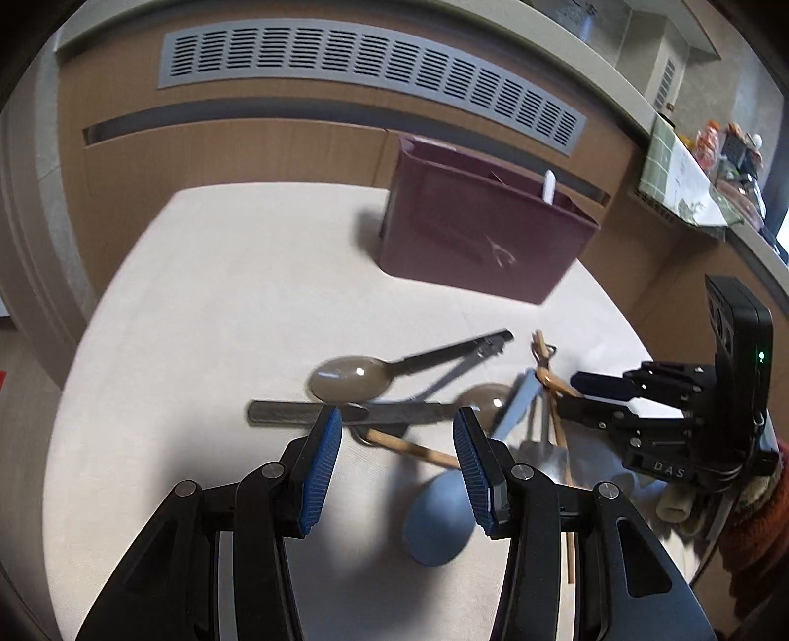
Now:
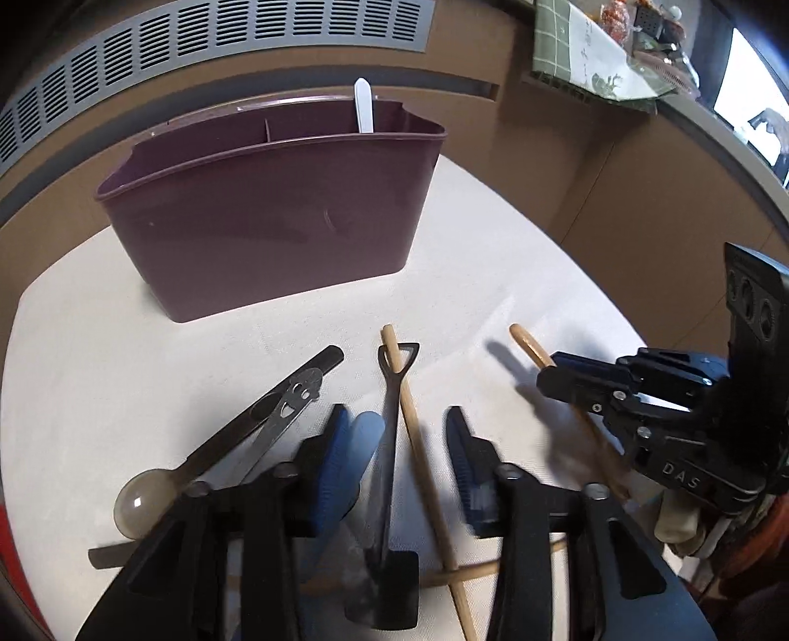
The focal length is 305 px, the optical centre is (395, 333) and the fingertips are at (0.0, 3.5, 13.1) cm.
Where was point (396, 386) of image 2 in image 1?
[542, 366]
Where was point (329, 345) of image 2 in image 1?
[505, 329]
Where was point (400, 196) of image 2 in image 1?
[558, 257]
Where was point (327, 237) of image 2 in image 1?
[496, 268]
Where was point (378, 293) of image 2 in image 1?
[528, 313]
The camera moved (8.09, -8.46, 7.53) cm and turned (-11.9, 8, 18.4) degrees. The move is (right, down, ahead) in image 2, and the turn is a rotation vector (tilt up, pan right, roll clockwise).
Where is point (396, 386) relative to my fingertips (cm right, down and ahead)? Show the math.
Same point in image 1: (542, 366)
Lens distortion: small
With the camera's turn undone = (542, 366) rotated by (11.9, -8, -18.4) degrees = (488, 264)
Shift in y = 264 − 386 = -122 px
Pixels from centre = 264 − 333 = -69 px
Depth = (focal length × move down − pixels from centre × move ahead) / shift = (305 × (-8.46) − (-69) × 7.53) / (-122) = (-2580.3 − (-519.57)) / (-122) = -2060.73 / (-122) = 16.9 cm
Right of the camera = (x − centre x) × depth / focal length = (396 − 395) × 16.9 / 305 = 0.1 cm
Down from the camera = (y − centre y) × depth / focal length = (386 − 333) × 16.9 / 305 = 2.9 cm
From the fingertips = (right, down, depth) − fingertips = (0.1, 2.9, 16.9) − (0.0, 3.5, 13.1) = (0.1, -0.6, 3.8) cm
Between the fingers? no
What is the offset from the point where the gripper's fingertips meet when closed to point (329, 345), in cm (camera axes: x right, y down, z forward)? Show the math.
Same point in image 1: (505, 329)
Lens distortion: small
With the camera's turn undone = (505, 329) rotated by (11.9, -8, -18.4) degrees = (446, 239)
Shift in x = 446 − 329 = 117 px
Pixels from centre = 446 − 395 = 51 px
Depth = (focal length × move right − pixels from centre × move ahead) / shift = (305 × 8.09 − 51 × 7.53) / 117 = (2467.45 − 384.03) / 117 = 2083.42 / 117 = 17.8 cm
Right of the camera = (x − centre x) × depth / focal length = (329 − 395) × 17.8 / 305 = -3.9 cm
Down from the camera = (y − centre y) × depth / focal length = (345 − 333) × 17.8 / 305 = 0.7 cm
From the fingertips = (right, down, depth) − fingertips = (-3.9, 0.7, 17.8) − (0.0, 3.5, 13.1) = (-3.9, -2.8, 4.7) cm
Between the fingers? no
